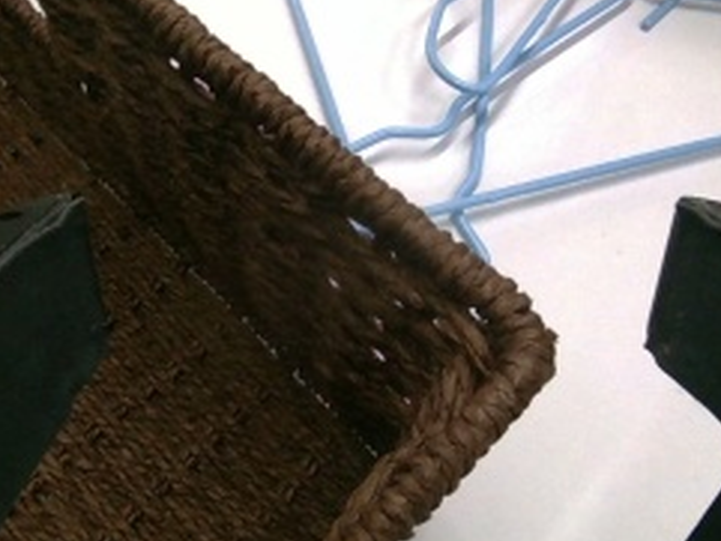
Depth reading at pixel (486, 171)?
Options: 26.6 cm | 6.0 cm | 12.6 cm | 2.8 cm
26.6 cm
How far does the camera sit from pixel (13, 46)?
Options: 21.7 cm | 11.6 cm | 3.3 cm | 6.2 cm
21.7 cm
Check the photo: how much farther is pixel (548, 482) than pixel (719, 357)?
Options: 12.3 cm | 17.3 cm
12.3 cm
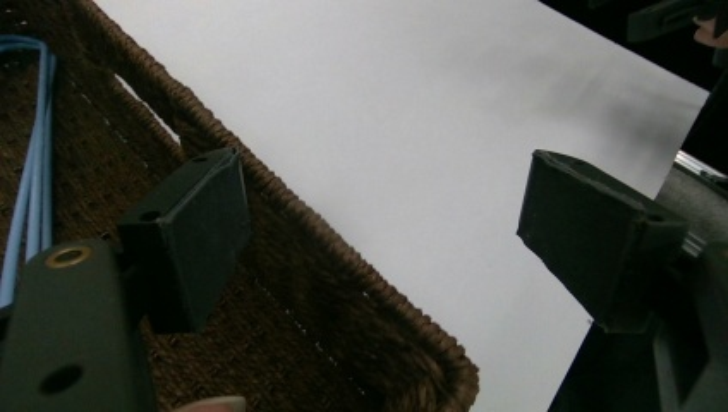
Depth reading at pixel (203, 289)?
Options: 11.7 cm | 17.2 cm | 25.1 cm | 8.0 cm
8.0 cm
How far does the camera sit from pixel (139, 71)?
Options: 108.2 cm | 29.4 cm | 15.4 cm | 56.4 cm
15.4 cm
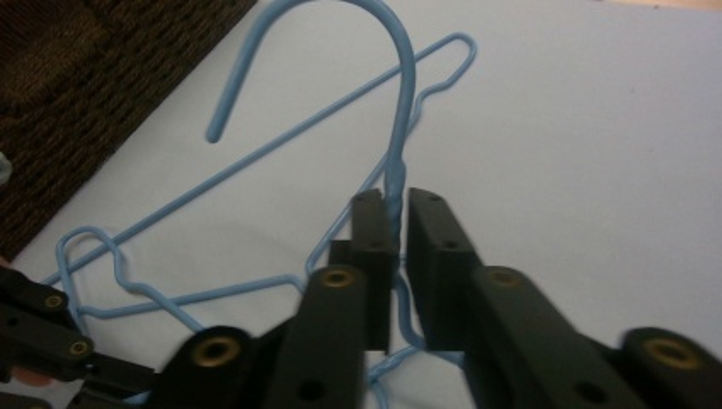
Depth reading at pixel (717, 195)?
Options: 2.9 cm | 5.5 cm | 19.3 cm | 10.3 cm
19.3 cm
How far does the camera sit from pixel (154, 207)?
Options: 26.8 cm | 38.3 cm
26.8 cm
